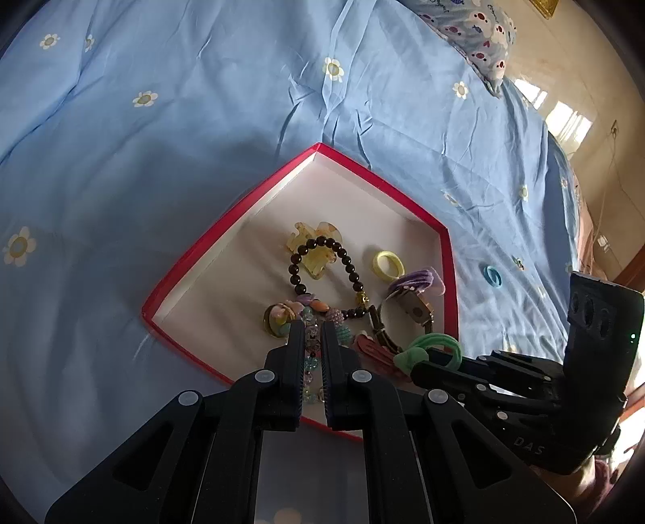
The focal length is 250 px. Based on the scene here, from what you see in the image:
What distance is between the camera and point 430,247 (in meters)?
0.300

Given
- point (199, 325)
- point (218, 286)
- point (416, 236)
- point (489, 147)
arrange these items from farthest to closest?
point (489, 147) → point (416, 236) → point (218, 286) → point (199, 325)

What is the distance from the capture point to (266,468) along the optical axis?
104 millimetres

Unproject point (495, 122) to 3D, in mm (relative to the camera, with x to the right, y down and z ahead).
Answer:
(472, -364, 424)

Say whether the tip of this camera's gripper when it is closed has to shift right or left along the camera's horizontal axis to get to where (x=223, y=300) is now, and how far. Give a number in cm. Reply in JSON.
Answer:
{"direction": "left", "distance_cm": 5.7}

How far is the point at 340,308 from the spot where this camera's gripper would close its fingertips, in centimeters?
6.2

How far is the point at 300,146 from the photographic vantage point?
0.349 m

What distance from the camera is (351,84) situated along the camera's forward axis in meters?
0.359

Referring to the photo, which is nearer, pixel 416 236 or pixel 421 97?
pixel 416 236

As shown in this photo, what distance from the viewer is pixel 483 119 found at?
1.386 ft

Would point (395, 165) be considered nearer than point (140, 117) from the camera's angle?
No

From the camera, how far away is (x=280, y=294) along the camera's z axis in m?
0.174

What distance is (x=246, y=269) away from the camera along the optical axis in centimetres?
17.5

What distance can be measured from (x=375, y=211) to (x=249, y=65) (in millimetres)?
327

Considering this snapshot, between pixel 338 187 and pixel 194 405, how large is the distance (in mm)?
280

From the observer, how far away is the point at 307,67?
324 mm

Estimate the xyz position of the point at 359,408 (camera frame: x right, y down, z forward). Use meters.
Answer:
(0.015, 0.045, 0.068)

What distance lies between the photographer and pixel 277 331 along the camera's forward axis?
150 millimetres

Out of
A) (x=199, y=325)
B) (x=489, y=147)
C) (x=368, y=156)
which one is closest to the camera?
(x=199, y=325)

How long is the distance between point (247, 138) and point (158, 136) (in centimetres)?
13.0

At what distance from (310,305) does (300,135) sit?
0.297 metres

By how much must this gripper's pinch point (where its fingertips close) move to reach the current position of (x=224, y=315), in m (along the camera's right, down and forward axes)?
(-0.054, -0.003, 0.018)

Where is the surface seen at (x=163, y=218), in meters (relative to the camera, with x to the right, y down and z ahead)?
(-0.127, -0.040, 0.184)

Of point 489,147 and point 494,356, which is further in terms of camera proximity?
point 489,147

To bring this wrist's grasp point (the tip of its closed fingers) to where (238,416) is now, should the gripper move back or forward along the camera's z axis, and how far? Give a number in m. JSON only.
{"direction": "back", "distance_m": 0.070}

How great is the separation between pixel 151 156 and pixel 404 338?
0.325m

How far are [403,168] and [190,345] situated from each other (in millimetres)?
425
